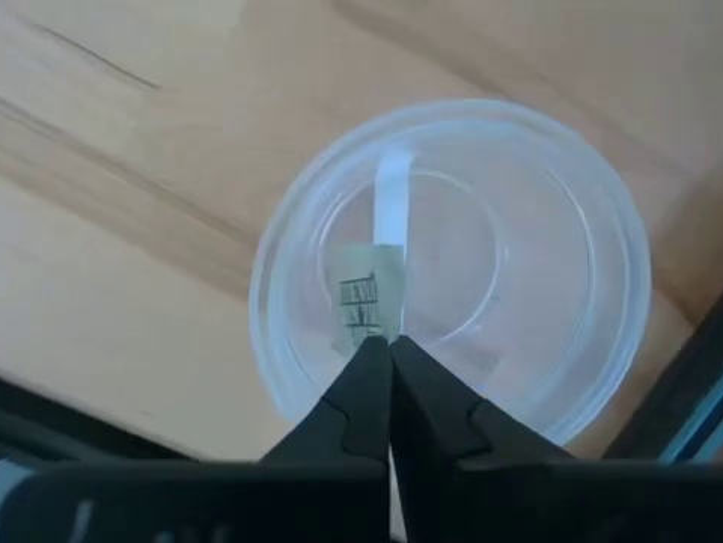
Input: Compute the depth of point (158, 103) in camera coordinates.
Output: 155 millimetres
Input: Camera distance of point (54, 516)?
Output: 34 millimetres
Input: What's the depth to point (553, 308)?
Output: 186 millimetres
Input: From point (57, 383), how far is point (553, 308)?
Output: 188 millimetres
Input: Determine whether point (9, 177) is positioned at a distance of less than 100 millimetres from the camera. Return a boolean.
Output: false
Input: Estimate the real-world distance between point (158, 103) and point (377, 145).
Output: 72 millimetres
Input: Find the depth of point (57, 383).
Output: 177 millimetres
